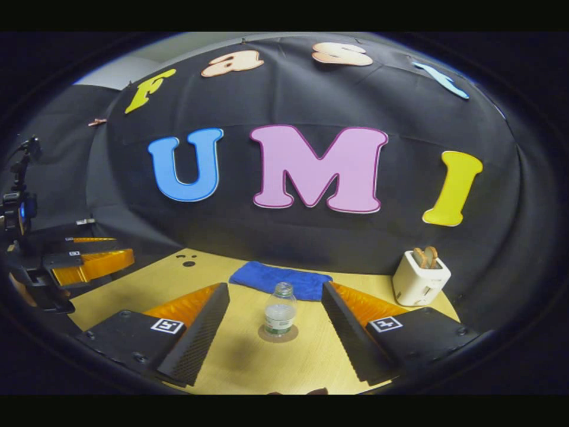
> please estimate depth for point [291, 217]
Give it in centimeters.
56.7 centimeters.
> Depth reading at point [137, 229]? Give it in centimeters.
57.1 centimeters.
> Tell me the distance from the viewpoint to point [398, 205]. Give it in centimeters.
45.9 centimeters.
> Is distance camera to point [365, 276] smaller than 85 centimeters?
Yes.
